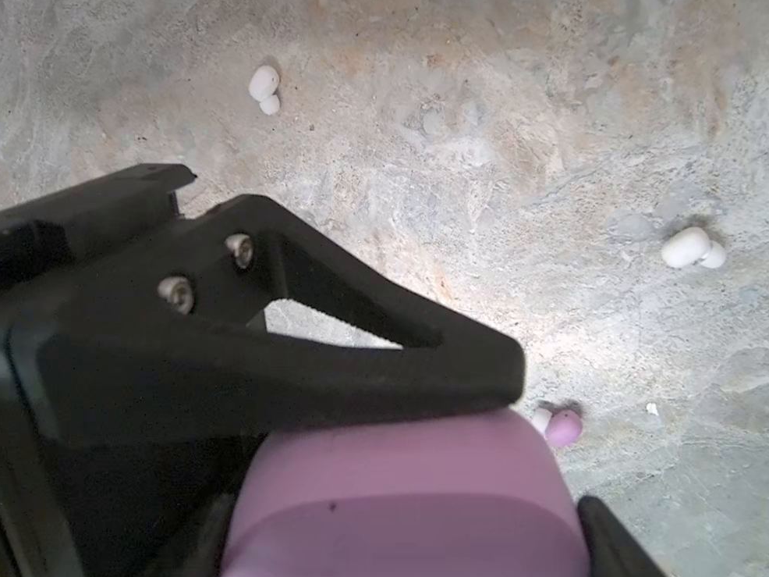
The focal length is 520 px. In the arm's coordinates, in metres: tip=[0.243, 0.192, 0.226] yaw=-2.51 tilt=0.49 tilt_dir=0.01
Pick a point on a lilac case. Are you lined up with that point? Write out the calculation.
Lilac case: at (384, 500)
Where the gripper would land: (400, 519)
Error right in the picture ≈ 0.004 m
Error up in the picture ≈ 0.016 m
Picture right, in the arm's axes = (cos(yaw), sin(yaw)) = (cos(-2.51), sin(-2.51)) = (-0.807, -0.590)
Picture up, in the arm's axes = (-sin(yaw), cos(yaw)) = (0.590, -0.807)
Move = error right × picture right + error up × picture up = 0.004 × (-0.807, -0.590) + 0.016 × (0.590, -0.807) = (0.006, -0.015) m
New position = tip + move = (0.243, 0.192) + (0.006, -0.015) = (0.249, 0.177) m
Length of the move = √(0.006² + (-0.015)²) = 0.016 m
Lined up (within 0.02 m)? 0.016 < 0.02, so yes
